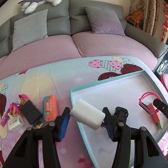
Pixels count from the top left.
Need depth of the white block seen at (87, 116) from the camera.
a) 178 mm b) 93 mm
b
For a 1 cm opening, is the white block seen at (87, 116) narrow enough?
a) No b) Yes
a
